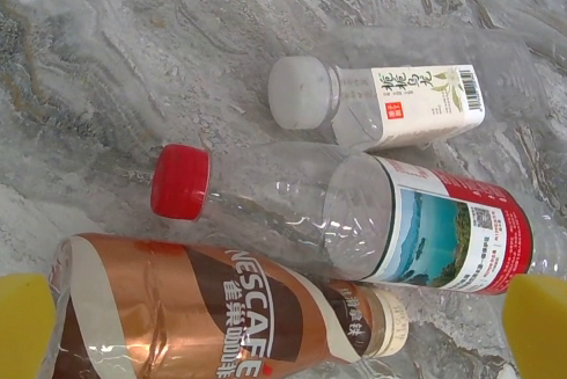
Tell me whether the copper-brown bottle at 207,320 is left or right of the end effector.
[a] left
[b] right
[a]
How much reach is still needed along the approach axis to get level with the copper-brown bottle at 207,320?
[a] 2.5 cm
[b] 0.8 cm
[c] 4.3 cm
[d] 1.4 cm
[c]
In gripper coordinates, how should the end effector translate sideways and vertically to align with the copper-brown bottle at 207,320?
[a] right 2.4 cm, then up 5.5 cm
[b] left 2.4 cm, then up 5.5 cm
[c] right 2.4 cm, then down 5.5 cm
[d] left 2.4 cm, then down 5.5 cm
[d]
